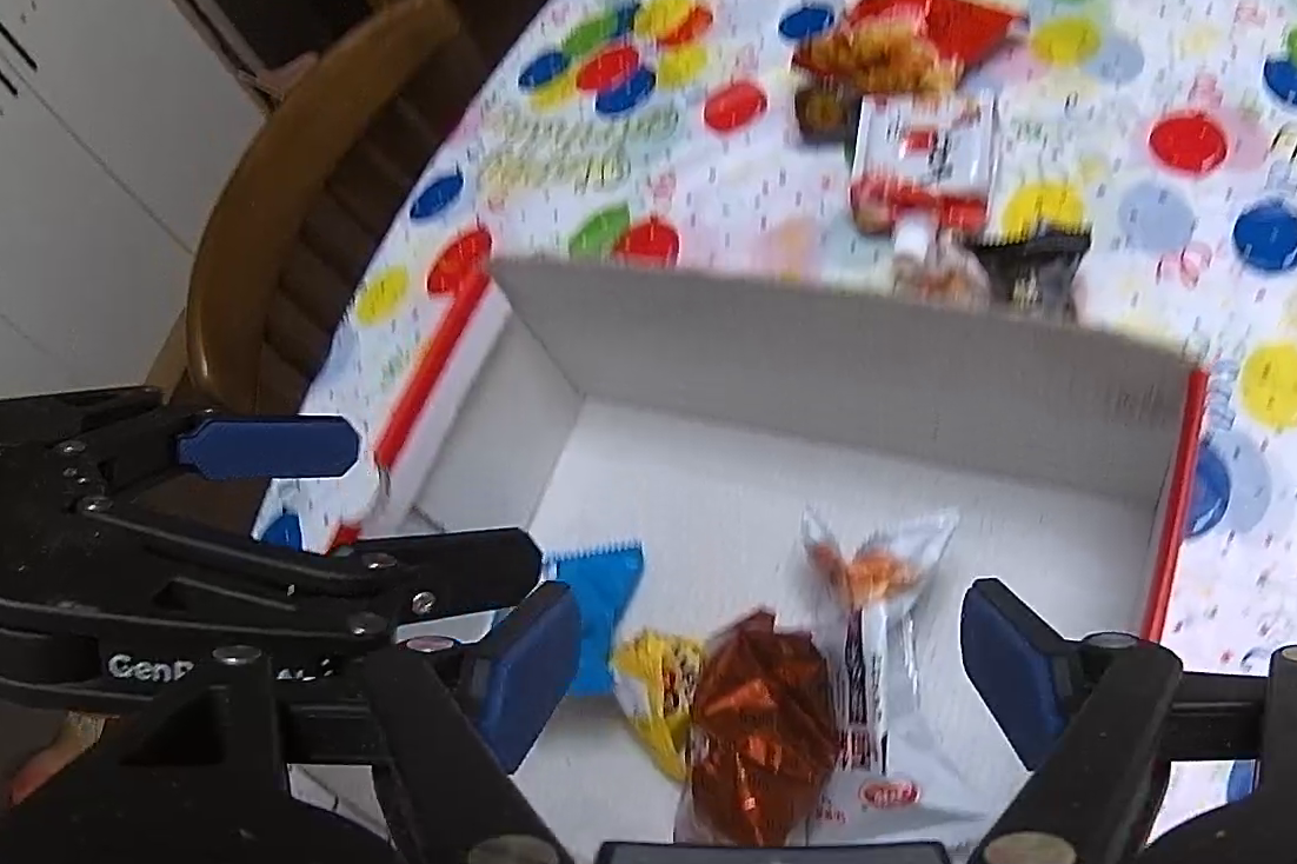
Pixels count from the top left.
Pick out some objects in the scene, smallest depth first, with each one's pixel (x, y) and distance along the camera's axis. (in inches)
brown foil candy: [764, 731], 10.9 in
white plastic snack wrapper: [892, 779], 11.4 in
yellow candy wrapper: [656, 673], 13.1 in
blue snack packet: [603, 583], 14.4 in
black candy wrapper: [1033, 274], 14.4 in
white box: [696, 419], 16.0 in
brown foil candy: [826, 111], 18.0 in

